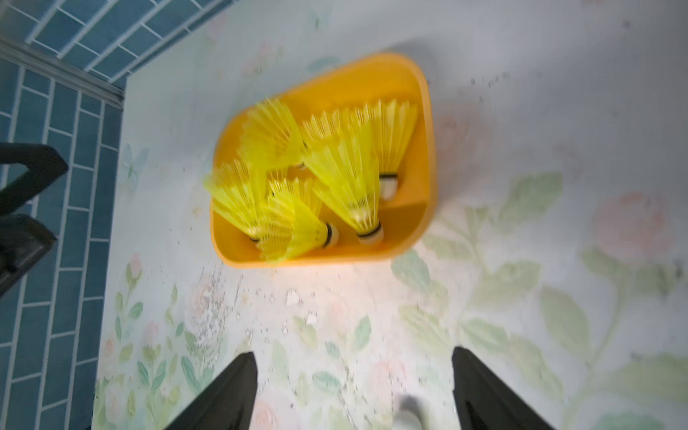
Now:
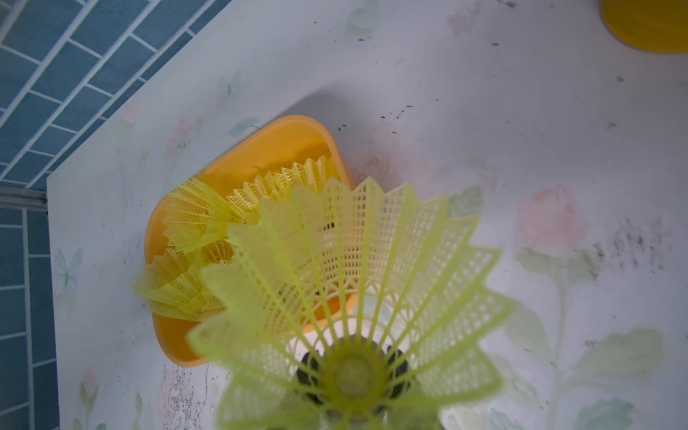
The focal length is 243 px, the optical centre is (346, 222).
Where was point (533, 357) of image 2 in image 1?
[568, 352]
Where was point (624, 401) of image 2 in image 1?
[655, 419]
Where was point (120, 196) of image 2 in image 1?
[190, 108]
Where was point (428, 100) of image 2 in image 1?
[528, 73]
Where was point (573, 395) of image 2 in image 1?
[600, 398]
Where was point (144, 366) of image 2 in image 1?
[185, 263]
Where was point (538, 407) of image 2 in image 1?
[558, 400]
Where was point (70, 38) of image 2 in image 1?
out of view
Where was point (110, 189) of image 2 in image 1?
[183, 99]
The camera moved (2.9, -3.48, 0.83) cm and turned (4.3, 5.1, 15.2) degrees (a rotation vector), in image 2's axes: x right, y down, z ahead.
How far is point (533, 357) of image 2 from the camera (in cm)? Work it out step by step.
In image 1: (568, 352)
Lens distortion: small, but non-square pixels can throw off triangulation
Estimated depth ≈ 18.4 cm
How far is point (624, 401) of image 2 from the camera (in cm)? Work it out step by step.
In image 1: (655, 419)
Lens distortion: small, but non-square pixels can throw off triangulation
Estimated depth ≈ 16.3 cm
